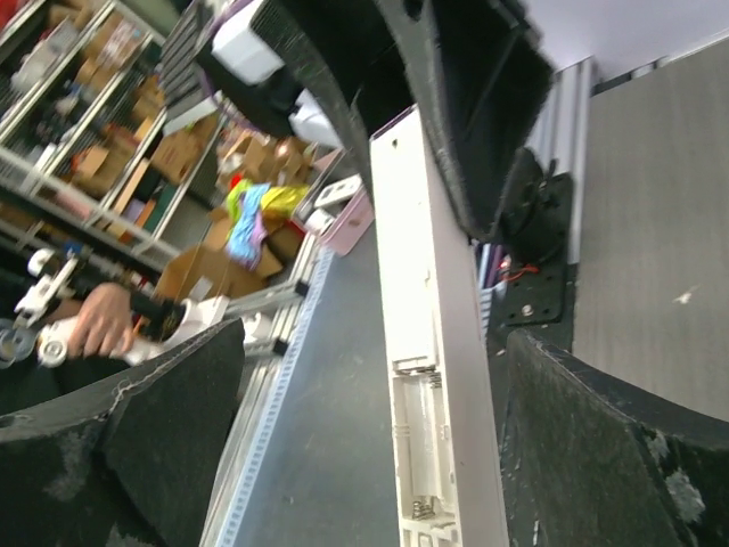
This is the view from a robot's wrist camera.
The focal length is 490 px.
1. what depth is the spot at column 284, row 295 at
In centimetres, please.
The camera is 92 cm from the spot at column 284, row 295.
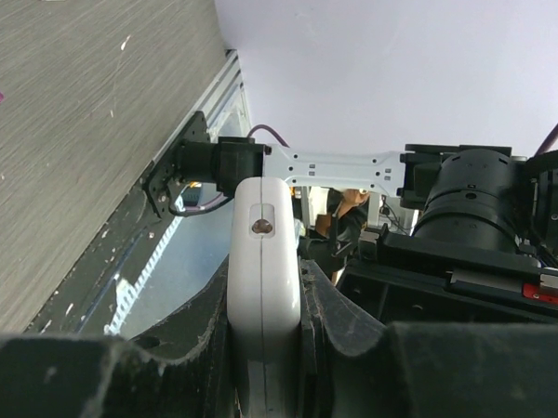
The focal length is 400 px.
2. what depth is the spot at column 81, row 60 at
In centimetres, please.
The camera is 42 cm from the spot at column 81, row 60.
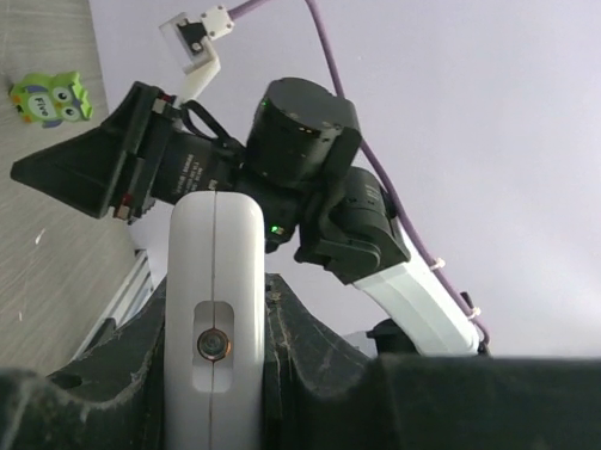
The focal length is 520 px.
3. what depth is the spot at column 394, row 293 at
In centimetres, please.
The camera is 46 cm from the spot at column 394, row 293.
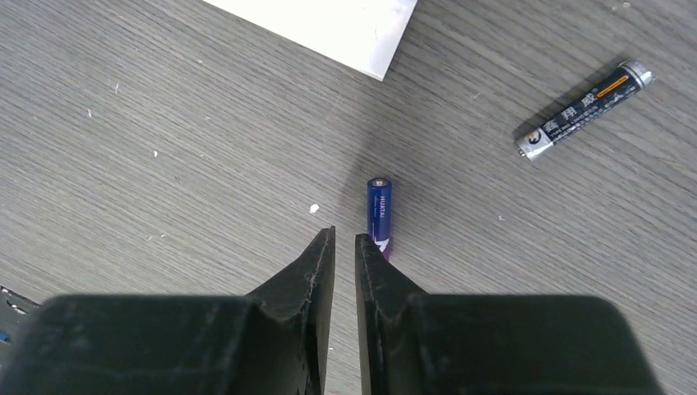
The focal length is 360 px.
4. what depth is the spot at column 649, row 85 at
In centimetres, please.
The camera is 12 cm from the spot at column 649, row 85.
